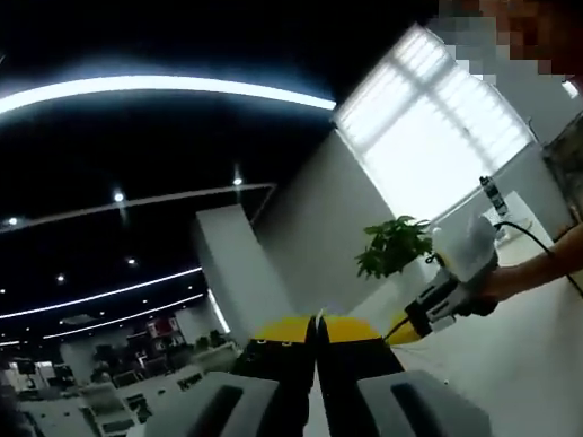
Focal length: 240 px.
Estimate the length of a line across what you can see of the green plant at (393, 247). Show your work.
Real size ~ 18.6 cm
Endpoints: (385, 222), (401, 271)
Size in the image = sqrt((401 - 385)**2 + (271 - 222)**2) = 52 px
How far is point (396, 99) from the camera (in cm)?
213.0
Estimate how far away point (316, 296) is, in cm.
322.8
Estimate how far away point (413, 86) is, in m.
1.974
